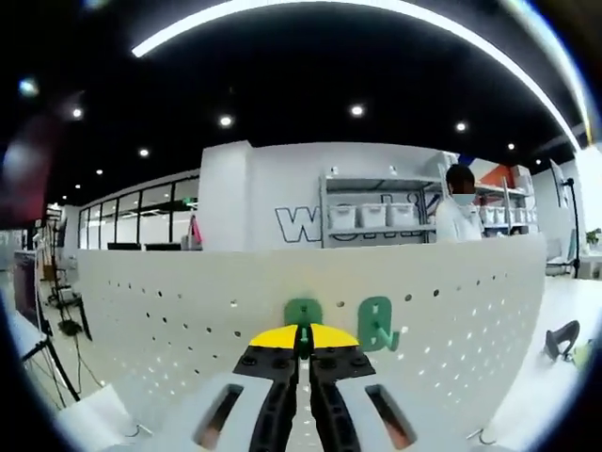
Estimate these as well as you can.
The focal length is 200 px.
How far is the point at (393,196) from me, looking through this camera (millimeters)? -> 2525 millimeters
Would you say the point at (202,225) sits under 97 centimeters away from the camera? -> No
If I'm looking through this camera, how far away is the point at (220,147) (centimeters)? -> 245.6 centimeters
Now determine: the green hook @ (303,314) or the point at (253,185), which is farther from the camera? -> The point at (253,185)
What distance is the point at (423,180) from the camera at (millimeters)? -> 2012 millimeters
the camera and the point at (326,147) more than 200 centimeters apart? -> Yes
